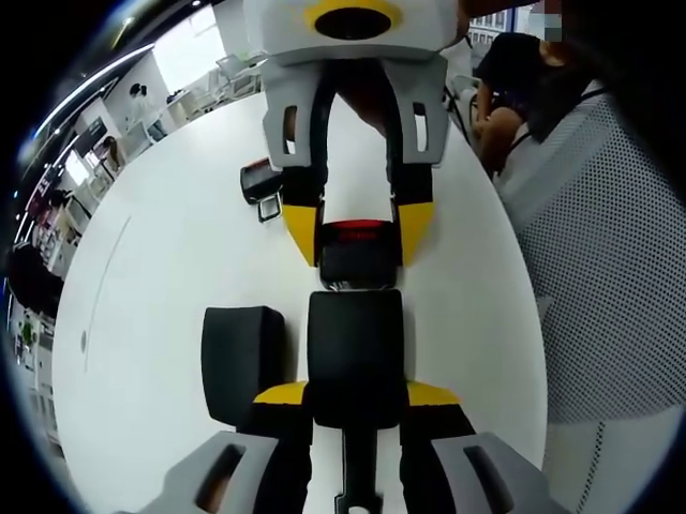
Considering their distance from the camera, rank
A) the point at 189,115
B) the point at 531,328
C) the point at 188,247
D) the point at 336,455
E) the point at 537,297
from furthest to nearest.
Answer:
the point at 189,115 > the point at 188,247 > the point at 537,297 > the point at 531,328 > the point at 336,455

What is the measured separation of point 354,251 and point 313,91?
10.3 centimetres

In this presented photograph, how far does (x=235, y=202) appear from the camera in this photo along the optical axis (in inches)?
8.40

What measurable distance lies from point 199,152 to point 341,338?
421 millimetres

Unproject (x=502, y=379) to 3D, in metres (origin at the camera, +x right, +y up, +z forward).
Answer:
(0.101, -0.073, 0.116)

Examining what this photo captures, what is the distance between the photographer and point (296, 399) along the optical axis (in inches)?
3.30

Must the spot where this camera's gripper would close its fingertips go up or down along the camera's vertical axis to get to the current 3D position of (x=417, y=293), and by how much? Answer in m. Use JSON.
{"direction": "up", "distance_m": 0.044}

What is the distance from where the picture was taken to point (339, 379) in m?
0.101

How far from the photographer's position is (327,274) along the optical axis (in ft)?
0.488

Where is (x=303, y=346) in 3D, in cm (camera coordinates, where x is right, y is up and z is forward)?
(-3.2, -4.9, 14.2)

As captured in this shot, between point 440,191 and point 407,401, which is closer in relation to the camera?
point 407,401

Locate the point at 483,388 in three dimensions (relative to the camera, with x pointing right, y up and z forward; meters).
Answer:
(0.086, -0.076, 0.117)

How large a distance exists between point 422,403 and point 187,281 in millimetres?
216

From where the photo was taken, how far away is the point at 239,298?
6.39 inches

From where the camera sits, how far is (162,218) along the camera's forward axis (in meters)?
0.229

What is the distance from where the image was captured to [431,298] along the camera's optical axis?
14.8 centimetres

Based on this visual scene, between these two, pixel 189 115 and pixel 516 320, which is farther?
pixel 189 115

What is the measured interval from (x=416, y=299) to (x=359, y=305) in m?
0.051

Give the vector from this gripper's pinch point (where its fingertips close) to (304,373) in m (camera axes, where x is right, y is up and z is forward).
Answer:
(-0.034, -0.007, 0.018)

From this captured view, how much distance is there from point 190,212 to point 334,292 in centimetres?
23.2

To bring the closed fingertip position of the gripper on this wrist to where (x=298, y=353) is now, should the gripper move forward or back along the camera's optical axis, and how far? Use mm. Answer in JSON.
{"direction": "forward", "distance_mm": 24}

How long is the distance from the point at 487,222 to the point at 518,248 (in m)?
0.037

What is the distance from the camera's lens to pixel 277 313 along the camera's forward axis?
136mm

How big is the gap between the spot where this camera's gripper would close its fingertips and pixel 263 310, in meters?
0.067

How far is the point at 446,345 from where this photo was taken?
133mm

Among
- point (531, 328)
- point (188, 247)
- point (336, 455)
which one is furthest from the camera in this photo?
point (188, 247)
